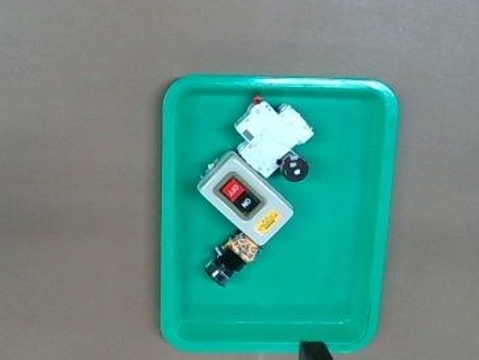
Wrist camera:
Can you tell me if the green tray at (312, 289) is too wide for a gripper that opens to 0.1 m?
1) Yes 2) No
1
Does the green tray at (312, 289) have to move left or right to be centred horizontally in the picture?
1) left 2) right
1
